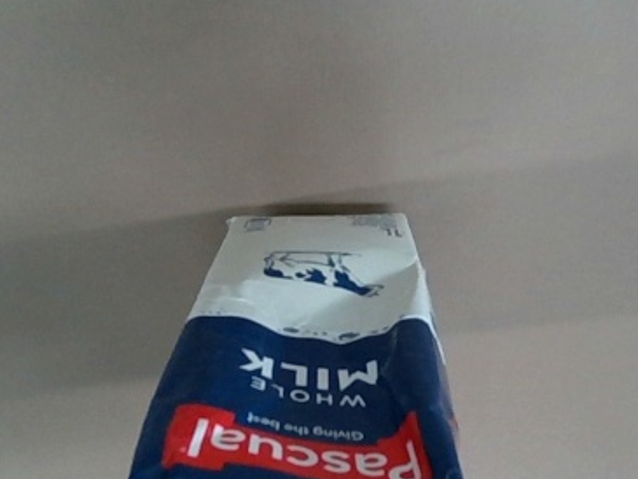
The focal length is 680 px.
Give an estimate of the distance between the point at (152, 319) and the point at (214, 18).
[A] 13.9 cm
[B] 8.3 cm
[A] 13.9 cm
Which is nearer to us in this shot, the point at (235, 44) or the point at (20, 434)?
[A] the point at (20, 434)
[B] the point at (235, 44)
[B] the point at (235, 44)
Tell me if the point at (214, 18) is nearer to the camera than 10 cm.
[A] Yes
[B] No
[B] No
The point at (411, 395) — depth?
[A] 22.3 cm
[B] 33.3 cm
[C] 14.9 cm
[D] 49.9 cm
[C] 14.9 cm
